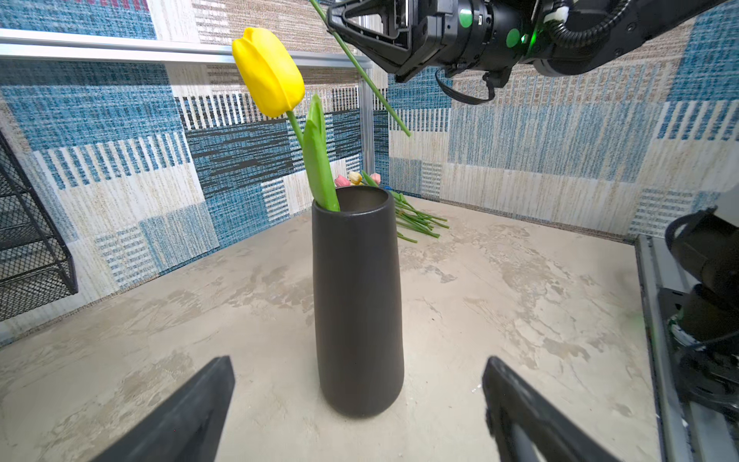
[request] In the direction the gripper is pointing, how far off is the black cylindrical vase at <355, 235> in inches? Reply in plain English.
[reply] For the fingertips to be even with the black cylindrical vase at <355, 235>, the arm must advance 4.4 in.
